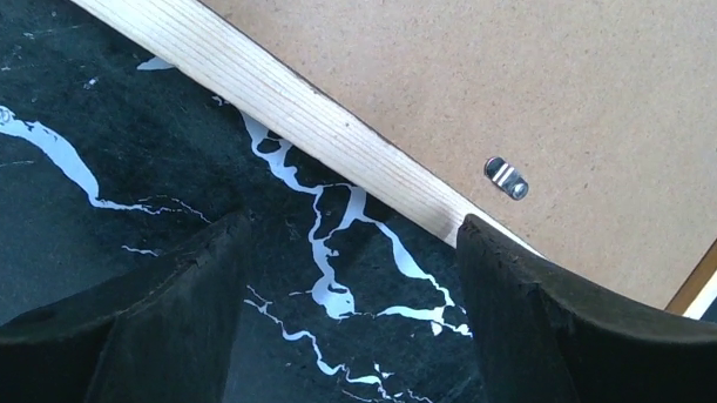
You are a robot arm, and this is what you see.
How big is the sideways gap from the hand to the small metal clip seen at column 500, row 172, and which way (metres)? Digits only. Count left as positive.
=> -0.050
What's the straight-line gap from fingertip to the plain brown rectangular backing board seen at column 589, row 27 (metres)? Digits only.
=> 0.100
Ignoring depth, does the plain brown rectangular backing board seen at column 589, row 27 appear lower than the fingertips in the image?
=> no
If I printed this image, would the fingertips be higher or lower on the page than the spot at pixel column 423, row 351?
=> higher
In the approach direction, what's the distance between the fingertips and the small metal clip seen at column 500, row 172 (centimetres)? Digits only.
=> 2.4
